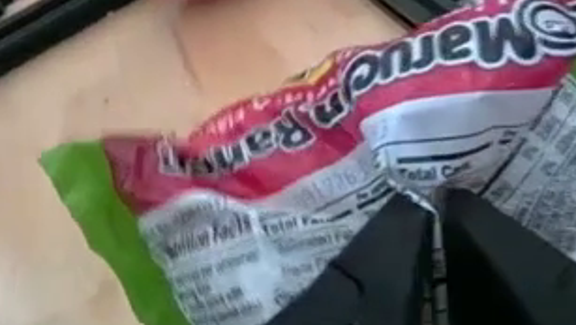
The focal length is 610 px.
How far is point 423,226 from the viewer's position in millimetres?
88

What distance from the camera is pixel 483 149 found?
0.102m

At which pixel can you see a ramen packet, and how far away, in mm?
(426, 151), 104 mm

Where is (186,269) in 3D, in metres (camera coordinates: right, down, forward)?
(-0.020, 0.021, 0.128)

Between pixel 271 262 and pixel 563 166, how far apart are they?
0.186ft

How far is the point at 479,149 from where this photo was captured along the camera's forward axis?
102mm

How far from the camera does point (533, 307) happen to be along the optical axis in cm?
6.4

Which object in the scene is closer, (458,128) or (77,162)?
(458,128)

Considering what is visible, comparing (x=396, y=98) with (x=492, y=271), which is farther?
(x=396, y=98)

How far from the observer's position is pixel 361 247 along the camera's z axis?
0.268 ft

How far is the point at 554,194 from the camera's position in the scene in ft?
0.333

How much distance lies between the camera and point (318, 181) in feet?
0.389

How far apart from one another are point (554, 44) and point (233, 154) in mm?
67

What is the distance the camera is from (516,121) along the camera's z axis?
10.1 centimetres

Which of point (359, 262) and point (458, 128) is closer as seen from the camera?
point (359, 262)

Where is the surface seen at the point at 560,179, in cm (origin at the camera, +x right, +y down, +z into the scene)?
(4.8, 0.3, 10.2)

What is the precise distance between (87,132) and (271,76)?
0.338ft
